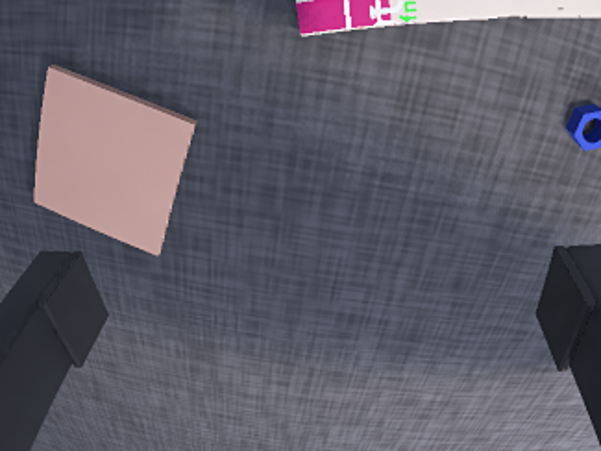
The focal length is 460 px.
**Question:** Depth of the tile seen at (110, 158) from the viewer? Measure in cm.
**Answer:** 21.6 cm or so.

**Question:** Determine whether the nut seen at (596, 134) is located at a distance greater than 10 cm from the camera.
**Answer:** yes

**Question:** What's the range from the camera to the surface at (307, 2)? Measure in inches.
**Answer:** I'd say 6.4 in.

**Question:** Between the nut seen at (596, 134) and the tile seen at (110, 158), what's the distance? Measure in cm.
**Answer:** Straight line: 24.1 cm.

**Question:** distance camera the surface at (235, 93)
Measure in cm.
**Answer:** Somewhere near 19.8 cm.

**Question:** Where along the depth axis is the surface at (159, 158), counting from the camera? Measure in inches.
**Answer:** I'd estimate 8.4 in.

